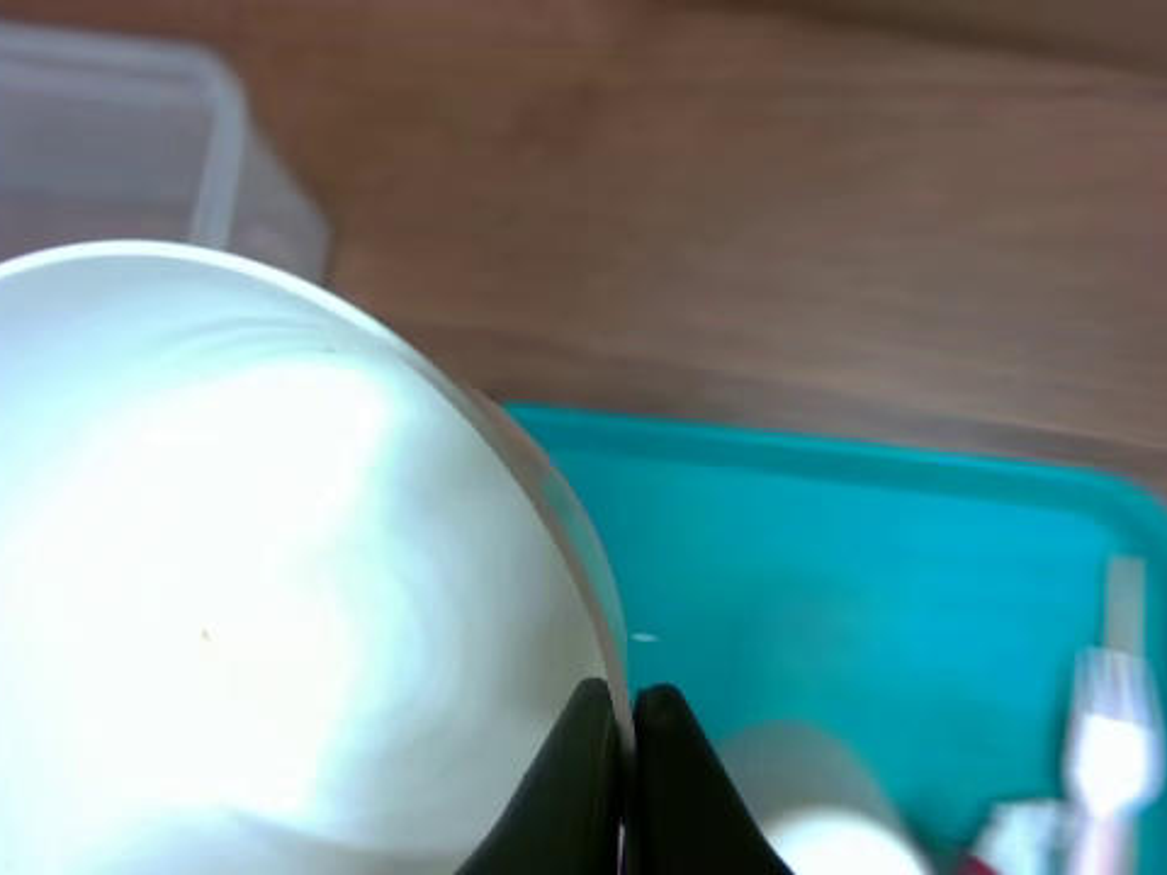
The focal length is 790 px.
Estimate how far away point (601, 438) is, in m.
0.31
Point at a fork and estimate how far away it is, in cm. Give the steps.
Position in the image: (1117, 727)
Edge pixels: (1066, 761), (1163, 761)
Apparent size = 1163 - 1066 = 97 px
True size ≈ 3.5 cm
Depth = focal length × true size / apparent size = 790 × 3.5 / 97 = 28.5 cm
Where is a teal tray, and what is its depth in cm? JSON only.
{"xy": [861, 582], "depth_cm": 29.8}
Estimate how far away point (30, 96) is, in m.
0.27
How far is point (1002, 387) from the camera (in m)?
0.31
